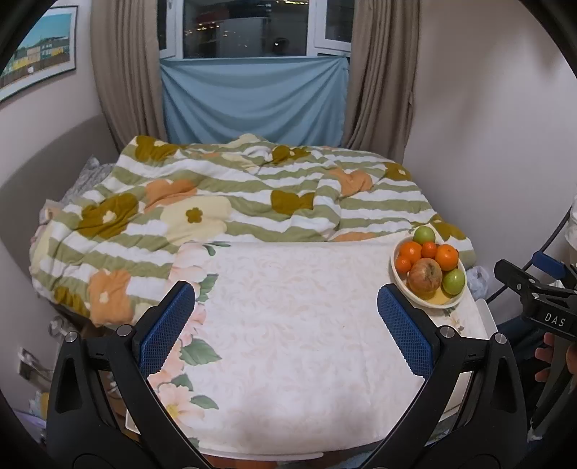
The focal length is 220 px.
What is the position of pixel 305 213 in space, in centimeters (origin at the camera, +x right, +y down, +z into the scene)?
(6.3, -2.7, 77.9)

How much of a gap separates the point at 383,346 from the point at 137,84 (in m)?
1.69

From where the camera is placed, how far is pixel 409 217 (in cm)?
85.6

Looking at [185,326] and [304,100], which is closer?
[185,326]

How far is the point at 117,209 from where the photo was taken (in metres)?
0.77

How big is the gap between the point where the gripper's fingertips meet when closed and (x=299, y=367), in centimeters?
24.4

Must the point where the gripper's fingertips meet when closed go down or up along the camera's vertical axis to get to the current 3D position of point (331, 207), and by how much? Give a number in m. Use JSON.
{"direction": "up", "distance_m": 0.082}

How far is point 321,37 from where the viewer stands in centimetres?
109.1

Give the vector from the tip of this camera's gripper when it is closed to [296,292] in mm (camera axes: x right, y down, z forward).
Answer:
(16, 97, 261)

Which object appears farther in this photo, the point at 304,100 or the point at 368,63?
the point at 304,100

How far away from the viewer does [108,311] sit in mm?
490

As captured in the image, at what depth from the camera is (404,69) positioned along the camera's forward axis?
1058mm

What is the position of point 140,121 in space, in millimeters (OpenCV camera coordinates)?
(-986, -668, 1146)

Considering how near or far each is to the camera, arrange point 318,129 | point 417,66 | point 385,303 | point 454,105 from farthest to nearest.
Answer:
1. point 318,129
2. point 417,66
3. point 454,105
4. point 385,303

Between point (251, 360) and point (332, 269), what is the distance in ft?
0.78

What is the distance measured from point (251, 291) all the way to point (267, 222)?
1.438ft

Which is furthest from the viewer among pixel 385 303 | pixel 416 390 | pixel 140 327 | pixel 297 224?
pixel 297 224

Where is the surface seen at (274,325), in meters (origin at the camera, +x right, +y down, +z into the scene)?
(-0.022, 0.175, 0.340)

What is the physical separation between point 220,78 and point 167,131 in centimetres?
55.3

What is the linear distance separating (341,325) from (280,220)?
0.53 metres

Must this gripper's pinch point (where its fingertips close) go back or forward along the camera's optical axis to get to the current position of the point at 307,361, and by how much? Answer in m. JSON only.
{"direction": "forward", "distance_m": 0.162}

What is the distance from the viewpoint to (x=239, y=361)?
28.7cm

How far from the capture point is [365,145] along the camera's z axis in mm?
1458

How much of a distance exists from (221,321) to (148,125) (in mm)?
1449

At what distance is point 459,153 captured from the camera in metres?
0.83

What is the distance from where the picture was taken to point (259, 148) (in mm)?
1210

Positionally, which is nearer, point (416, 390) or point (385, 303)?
point (385, 303)
